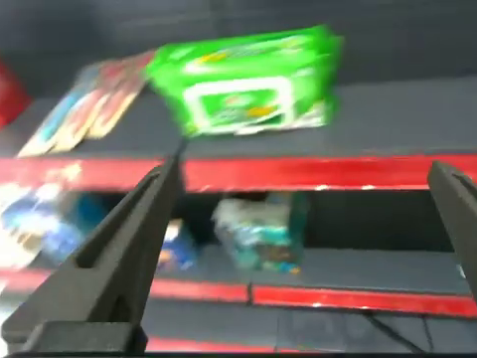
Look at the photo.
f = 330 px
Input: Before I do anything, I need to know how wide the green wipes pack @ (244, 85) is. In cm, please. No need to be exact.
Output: Around 11 centimeters, I'd say.
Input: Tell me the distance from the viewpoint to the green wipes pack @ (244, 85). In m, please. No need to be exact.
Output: That's 0.35 meters.
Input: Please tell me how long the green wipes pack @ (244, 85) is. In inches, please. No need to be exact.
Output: Best guess, 8 inches.
